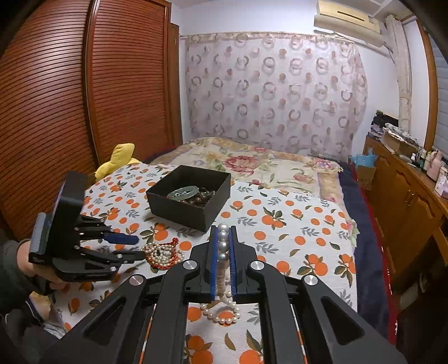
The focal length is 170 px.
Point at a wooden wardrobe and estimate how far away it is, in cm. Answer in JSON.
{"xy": [117, 86], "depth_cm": 76.9}
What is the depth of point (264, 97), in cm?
181.1
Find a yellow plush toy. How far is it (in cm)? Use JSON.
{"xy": [122, 156], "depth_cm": 66.4}
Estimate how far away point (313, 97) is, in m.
1.59
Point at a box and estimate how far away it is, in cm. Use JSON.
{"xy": [193, 216], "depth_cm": 28.3}
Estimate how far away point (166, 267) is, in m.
0.23
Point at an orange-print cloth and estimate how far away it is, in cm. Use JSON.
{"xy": [296, 233], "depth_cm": 29.0}
